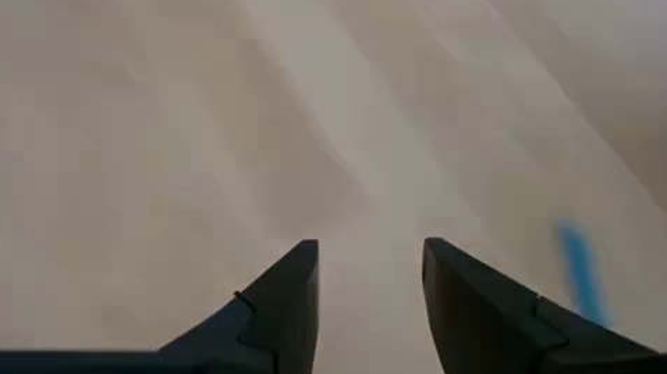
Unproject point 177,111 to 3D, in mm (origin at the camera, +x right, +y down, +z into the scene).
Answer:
(-87, -42, 246)

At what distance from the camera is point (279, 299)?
7.2 centimetres

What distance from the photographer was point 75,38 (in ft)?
0.846

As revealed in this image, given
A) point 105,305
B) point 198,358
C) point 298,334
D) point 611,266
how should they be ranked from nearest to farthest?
point 198,358 < point 298,334 < point 105,305 < point 611,266

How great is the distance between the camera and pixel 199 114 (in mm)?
247

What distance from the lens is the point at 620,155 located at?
0.848 ft

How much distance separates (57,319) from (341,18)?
0.225 m

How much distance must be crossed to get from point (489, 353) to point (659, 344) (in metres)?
0.210

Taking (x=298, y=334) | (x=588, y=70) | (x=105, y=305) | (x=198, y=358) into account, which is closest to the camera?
(x=198, y=358)

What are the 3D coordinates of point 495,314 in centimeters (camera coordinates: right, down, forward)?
(2.5, 1.9, 6.9)

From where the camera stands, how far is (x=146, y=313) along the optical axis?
209 millimetres

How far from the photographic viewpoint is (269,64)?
0.261m

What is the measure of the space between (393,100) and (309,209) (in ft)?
0.269

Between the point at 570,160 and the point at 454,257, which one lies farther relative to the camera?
the point at 570,160

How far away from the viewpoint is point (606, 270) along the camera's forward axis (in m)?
0.233

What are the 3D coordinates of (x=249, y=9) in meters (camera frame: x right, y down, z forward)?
(-0.052, -0.111, 0.274)

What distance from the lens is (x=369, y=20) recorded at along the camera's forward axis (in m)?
0.278

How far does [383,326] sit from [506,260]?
0.238 feet

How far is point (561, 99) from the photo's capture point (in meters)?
0.269

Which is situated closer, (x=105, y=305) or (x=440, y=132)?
(x=105, y=305)

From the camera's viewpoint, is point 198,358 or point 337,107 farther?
point 337,107

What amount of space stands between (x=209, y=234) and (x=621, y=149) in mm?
237

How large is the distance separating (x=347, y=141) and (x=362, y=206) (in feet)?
0.126
